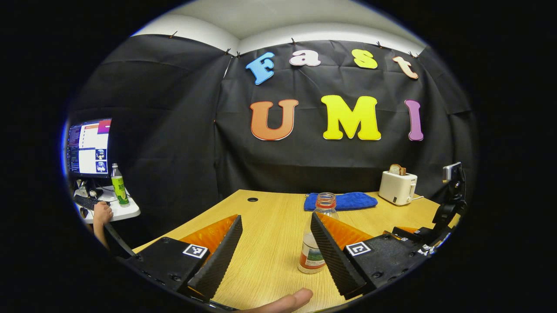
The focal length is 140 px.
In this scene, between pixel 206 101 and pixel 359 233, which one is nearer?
pixel 359 233

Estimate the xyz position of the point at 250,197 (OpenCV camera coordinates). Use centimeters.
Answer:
(-13.1, 20.9, 65.8)

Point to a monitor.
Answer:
[89, 147]

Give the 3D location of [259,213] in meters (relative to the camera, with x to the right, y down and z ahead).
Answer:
(-0.066, 0.227, 0.481)

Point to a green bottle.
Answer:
(117, 191)

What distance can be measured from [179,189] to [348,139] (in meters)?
0.951

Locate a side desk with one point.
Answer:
(129, 211)

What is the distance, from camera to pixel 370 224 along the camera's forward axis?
34.1cm

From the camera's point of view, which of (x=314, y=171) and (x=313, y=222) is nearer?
(x=313, y=222)

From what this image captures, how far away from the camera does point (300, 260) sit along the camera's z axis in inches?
7.74

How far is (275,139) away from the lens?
75.0 cm

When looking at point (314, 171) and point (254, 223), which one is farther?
point (314, 171)

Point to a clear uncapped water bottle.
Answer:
(314, 250)

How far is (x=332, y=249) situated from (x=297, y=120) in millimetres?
718

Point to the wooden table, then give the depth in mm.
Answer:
(266, 260), 231 mm

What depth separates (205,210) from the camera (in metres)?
0.730

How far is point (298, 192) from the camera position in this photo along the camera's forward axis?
73.8 centimetres

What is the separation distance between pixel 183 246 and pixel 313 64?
3.362 feet

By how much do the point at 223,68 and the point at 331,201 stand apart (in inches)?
46.13

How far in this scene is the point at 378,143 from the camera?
0.601 meters

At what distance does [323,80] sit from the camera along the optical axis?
664 mm

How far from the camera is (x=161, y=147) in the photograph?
52.7 cm
